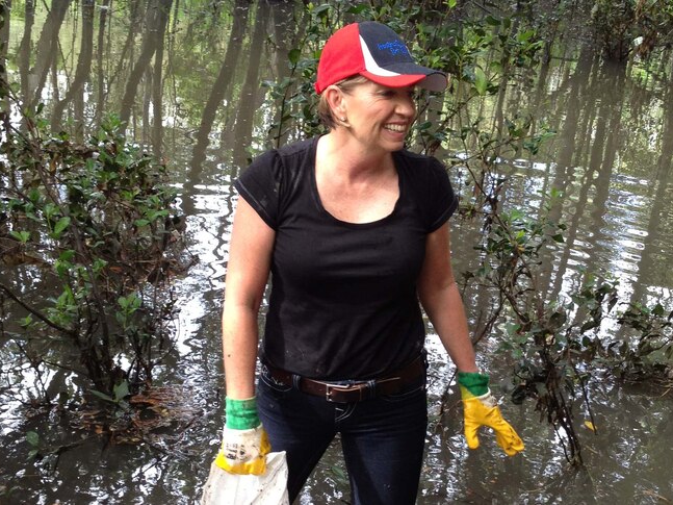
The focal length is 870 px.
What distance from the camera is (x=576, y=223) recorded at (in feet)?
23.6

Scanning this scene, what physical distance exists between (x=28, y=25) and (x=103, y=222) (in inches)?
457

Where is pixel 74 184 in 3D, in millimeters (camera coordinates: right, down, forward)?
(-1279, -330, 4329)

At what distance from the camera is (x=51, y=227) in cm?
380

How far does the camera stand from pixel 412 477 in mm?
2386

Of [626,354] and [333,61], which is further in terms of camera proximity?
[626,354]

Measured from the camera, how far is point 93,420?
378 cm

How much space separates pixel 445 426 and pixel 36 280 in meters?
2.55

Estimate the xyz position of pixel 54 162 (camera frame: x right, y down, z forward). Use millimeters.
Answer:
(-1418, -451, 4468)

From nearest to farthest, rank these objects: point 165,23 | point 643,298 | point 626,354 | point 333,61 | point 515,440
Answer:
1. point 333,61
2. point 515,440
3. point 626,354
4. point 643,298
5. point 165,23

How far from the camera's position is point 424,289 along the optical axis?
2.41 metres

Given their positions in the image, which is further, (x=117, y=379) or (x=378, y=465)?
(x=117, y=379)

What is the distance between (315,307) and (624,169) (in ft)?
26.4

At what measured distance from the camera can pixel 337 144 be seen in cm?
219

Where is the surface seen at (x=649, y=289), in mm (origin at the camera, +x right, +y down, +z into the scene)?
(2143, 257, 5897)

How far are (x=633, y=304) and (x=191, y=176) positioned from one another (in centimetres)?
420

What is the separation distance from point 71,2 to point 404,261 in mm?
18300

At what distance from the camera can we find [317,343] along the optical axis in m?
2.21

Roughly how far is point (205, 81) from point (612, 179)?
19.2ft

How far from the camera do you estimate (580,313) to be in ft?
17.6

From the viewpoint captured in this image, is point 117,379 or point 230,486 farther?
point 117,379

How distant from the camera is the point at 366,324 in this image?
7.17 ft

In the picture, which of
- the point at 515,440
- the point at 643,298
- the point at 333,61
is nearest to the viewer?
the point at 333,61
